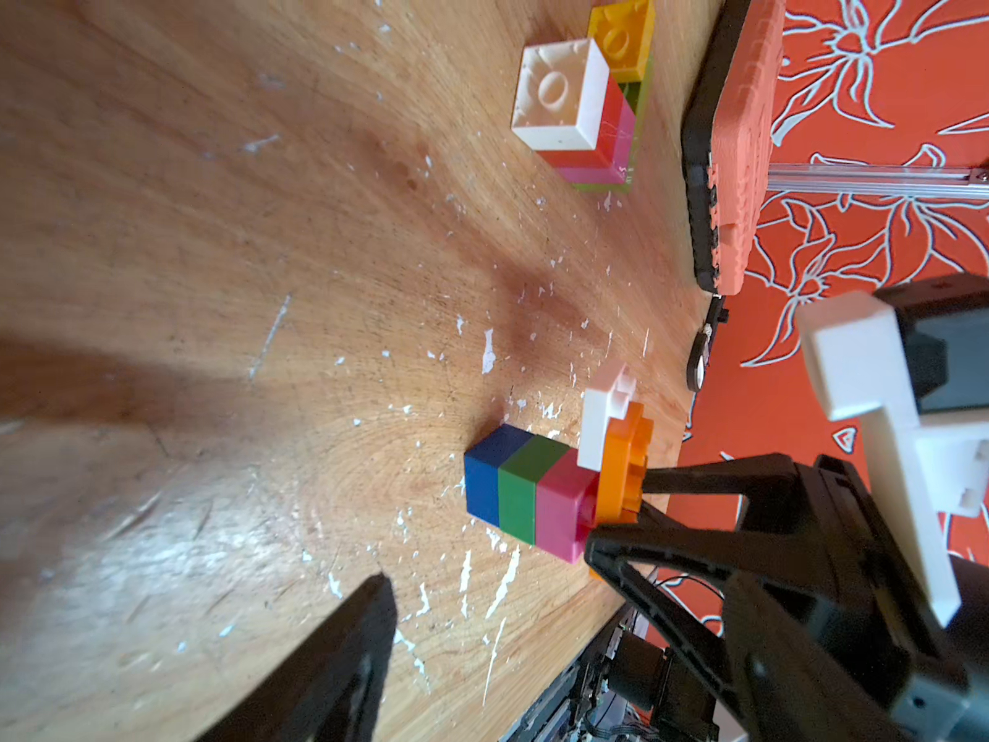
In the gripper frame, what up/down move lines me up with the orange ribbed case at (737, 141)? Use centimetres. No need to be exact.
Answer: For the arm to point straight at the orange ribbed case at (737, 141), its up/down shift in the end effector's frame is 8 centimetres up.
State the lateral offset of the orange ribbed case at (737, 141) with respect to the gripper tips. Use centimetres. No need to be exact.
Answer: Roughly 16 centimetres to the right for the orange ribbed case at (737, 141).
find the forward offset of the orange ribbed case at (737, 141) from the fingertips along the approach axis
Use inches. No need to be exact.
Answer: Roughly 13 inches.
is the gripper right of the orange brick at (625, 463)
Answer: no
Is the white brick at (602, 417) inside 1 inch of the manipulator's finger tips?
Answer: no
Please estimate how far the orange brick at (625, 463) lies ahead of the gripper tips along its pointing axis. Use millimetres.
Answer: About 62 millimetres, forward only.
